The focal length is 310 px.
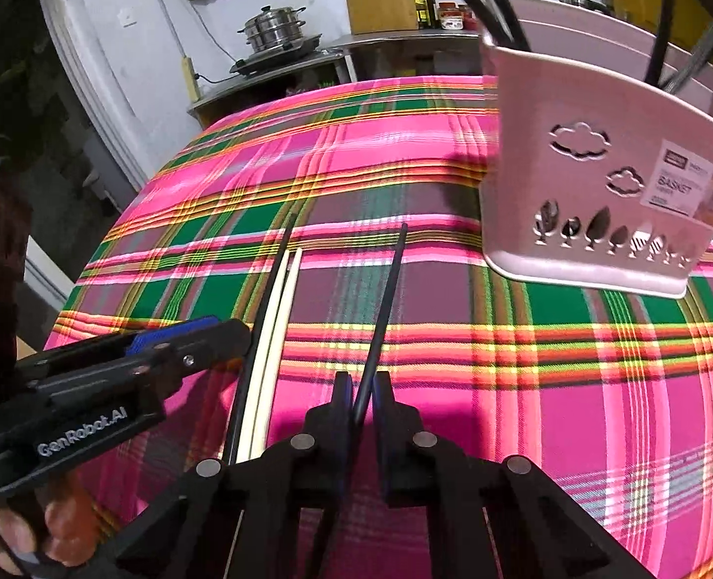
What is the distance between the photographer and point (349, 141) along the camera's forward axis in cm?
27.2

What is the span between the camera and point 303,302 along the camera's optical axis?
0.164 meters

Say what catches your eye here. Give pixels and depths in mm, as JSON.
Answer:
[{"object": "upright pink basket", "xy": [603, 182], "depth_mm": 88}]

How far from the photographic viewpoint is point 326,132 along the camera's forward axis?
0.302 meters

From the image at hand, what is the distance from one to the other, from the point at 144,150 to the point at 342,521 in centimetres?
138.4

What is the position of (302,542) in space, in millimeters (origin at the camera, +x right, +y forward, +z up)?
(-22, 89, -101)

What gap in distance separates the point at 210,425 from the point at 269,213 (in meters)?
0.161

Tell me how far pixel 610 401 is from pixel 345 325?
13.4 cm

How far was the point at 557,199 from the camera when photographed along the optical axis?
10.5 centimetres

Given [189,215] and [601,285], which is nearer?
[601,285]

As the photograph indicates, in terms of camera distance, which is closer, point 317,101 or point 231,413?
point 231,413

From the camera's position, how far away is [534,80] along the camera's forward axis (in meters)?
0.070

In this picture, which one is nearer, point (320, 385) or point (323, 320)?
point (320, 385)

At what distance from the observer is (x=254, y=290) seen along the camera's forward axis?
0.180 meters

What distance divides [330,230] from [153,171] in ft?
4.187

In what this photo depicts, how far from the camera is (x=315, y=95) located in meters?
0.449

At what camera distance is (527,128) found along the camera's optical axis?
87mm

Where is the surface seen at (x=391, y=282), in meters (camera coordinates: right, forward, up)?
(0.018, 0.158, 0.004)
